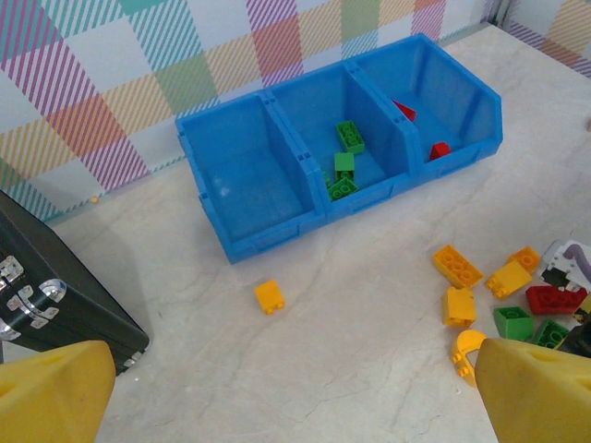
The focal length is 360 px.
Which is farther from the spot the photo was taken from, the black case @ (54, 304) or the red lego @ (547, 300)? Reply in plain English. Looks like the red lego.
How wide should I open the fingers to get around the orange lego @ (270, 297)? Roughly is fine. Reply in plain English. Close to 3 cm.
How wide is the small orange studded plastic brick @ (463, 274), so I know how far to open the claw? Roughly is fine. Reply in plain English. The small orange studded plastic brick @ (463, 274): about 3 cm.
